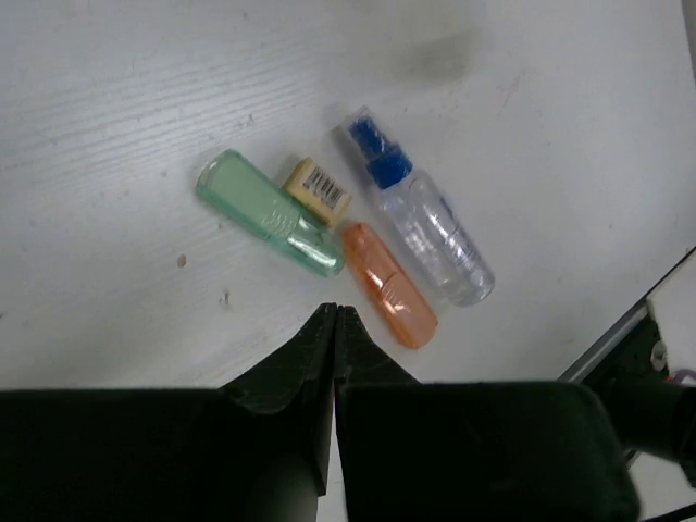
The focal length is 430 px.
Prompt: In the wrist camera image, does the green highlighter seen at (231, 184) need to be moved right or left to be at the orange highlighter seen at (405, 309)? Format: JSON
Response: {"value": "right"}

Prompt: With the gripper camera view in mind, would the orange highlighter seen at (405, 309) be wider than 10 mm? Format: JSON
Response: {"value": true}

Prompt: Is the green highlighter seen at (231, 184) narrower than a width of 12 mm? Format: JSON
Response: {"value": false}

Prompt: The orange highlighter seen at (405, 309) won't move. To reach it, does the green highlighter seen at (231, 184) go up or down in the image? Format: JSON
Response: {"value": "down"}

